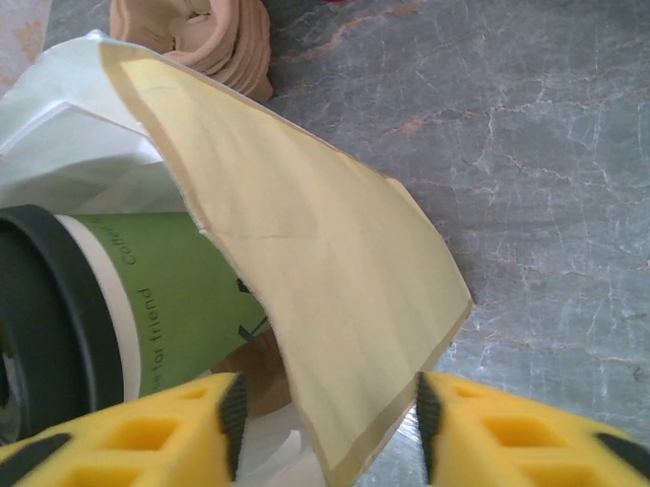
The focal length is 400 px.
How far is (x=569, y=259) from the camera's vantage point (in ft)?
0.912

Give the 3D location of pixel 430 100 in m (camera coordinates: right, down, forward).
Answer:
(0.082, -0.113, 0.322)

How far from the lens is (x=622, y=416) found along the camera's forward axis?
0.263 metres

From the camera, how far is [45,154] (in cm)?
13.3

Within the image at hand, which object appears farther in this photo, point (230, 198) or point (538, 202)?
point (538, 202)

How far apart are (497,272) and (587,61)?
161mm

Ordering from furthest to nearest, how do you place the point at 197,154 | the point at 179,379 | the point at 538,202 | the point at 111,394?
1. the point at 538,202
2. the point at 179,379
3. the point at 111,394
4. the point at 197,154

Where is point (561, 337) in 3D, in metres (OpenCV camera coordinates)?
(0.164, 0.069, 0.279)

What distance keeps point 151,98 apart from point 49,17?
0.626 meters

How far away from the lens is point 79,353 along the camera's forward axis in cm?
10.8

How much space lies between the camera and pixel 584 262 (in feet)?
0.899

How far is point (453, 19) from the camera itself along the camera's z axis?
315 mm

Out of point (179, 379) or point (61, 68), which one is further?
point (179, 379)

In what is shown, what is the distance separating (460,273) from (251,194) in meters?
0.244

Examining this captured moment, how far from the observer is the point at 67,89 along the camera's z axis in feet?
0.358

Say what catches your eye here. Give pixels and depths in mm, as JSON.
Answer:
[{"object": "paper bag", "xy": [304, 275], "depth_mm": 102}, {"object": "paper cup", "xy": [173, 295], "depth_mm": 133}]

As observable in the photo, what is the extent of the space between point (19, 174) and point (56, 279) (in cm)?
5.6

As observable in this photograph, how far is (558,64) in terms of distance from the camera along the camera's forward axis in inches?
11.16
